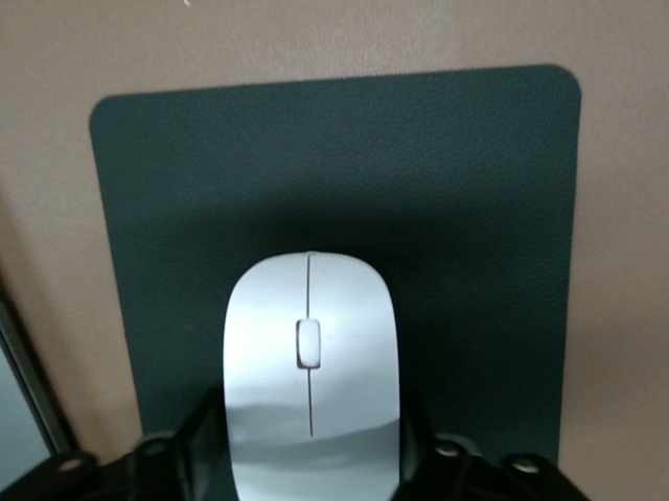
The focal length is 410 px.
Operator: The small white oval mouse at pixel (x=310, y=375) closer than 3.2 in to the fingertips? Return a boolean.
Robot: True
